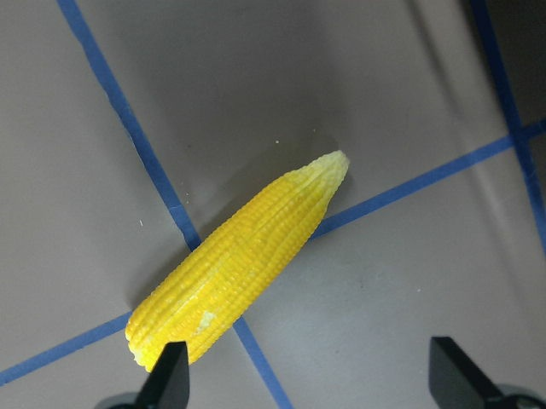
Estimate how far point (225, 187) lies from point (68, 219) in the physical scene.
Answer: 10.7 cm
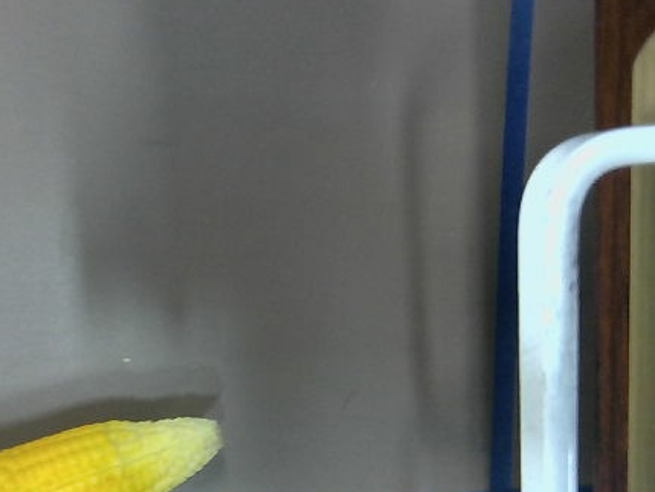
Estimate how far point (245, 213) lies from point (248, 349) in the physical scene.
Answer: 5.5 cm
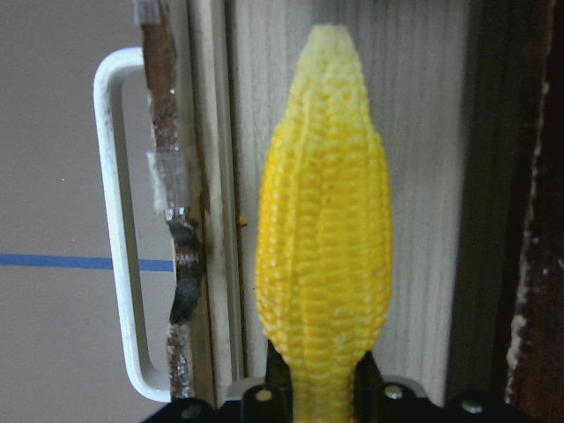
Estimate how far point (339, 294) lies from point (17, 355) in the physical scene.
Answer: 36.5 cm
